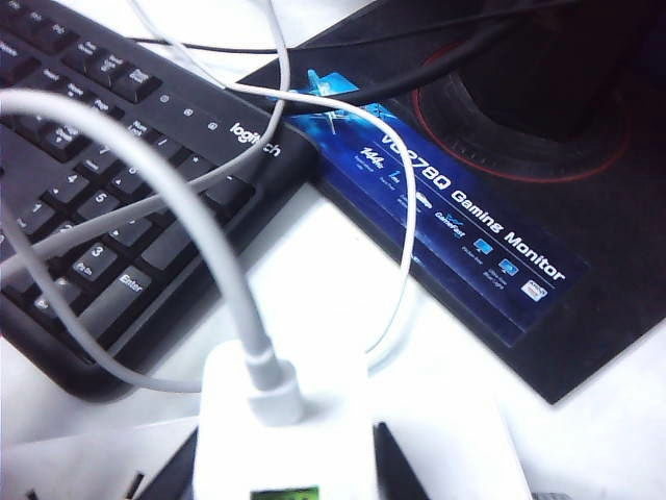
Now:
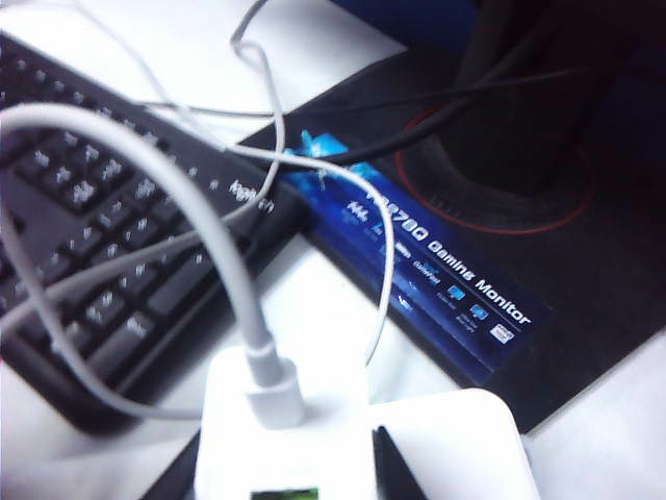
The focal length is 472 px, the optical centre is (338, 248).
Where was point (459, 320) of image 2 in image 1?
[487, 276]
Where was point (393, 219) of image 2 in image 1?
[413, 165]
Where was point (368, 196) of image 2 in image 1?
[385, 140]
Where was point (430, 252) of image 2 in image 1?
[454, 202]
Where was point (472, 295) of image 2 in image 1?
[501, 249]
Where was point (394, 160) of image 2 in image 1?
[412, 101]
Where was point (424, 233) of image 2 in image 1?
[446, 182]
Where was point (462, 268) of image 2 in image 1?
[489, 219]
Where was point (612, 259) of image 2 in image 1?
[653, 210]
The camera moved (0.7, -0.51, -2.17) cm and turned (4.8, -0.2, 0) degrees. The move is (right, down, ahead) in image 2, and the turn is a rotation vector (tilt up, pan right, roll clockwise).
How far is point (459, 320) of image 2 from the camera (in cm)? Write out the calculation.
Match in image 1: (487, 276)
Lens distortion: small
With the camera's turn undone = (487, 276) rotated by (-4.8, 0.2, 0) degrees = (490, 316)
Parallax in x = 490 − 459 = 31 px
Pixels from centre = 490 − 338 = 152 px
Depth = (focal length × move right − pixels from centre × move ahead) / parallax = (472 × 0.7 − 152 × (-2.17)) / 31 = (330.4 − (-329.84)) / 31 = 660.24 / 31 = 21.3 cm
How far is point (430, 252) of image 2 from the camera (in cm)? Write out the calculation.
Match in image 1: (454, 202)
Lens distortion: small
With the camera's turn undone = (454, 202) rotated by (-4.8, 0.2, 0) degrees = (455, 242)
Parallax in x = 455 − 430 = 25 px
Pixels from centre = 455 − 338 = 117 px
Depth = (focal length × move right − pixels from centre × move ahead) / parallax = (472 × 0.7 − 117 × (-2.17)) / 25 = (330.4 − (-253.89)) / 25 = 584.29 / 25 = 23.4 cm
